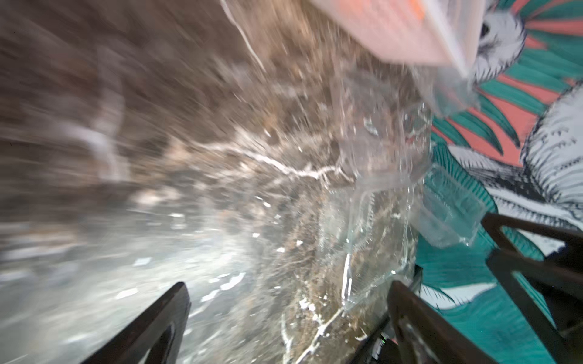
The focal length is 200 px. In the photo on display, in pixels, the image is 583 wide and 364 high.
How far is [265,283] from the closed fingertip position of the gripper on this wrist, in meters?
0.133

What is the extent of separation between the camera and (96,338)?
0.419ft

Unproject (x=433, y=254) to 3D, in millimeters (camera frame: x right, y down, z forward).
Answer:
(443, 221, 615)

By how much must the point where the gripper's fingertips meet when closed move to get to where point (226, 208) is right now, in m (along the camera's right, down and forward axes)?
(-0.051, -0.025, 0.080)

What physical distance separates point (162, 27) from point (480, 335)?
2.907 ft

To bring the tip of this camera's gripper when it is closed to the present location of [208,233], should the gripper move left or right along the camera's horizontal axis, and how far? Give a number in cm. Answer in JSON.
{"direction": "left", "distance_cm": 6.4}

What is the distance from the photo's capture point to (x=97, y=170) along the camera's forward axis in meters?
0.118

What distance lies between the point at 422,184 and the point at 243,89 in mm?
528

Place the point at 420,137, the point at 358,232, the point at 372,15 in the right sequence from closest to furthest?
the point at 372,15, the point at 358,232, the point at 420,137

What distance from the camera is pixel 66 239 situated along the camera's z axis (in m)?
0.113

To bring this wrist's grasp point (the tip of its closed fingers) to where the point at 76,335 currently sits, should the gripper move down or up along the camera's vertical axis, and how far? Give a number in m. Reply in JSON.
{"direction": "down", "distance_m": 0.038}

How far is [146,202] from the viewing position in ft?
0.446

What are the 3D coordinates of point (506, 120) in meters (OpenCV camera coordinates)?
(0.514, -0.123, 0.475)

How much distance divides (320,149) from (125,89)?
7.28 inches

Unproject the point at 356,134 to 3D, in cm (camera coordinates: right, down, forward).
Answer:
(10.1, -5.7, 29.4)

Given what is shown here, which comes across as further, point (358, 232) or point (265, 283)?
point (358, 232)

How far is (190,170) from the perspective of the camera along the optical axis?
0.498 ft

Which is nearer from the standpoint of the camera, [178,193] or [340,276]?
[178,193]

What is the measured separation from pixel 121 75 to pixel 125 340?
12.7cm

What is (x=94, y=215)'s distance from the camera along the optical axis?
0.120 meters

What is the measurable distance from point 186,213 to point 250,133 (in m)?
0.080

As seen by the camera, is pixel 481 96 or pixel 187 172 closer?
pixel 187 172

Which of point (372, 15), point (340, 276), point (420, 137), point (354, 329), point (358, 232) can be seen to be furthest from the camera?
point (420, 137)

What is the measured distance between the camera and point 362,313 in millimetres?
384

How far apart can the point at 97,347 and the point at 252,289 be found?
11.5 cm

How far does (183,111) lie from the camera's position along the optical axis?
0.144m

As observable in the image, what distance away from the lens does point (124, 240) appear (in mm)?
130
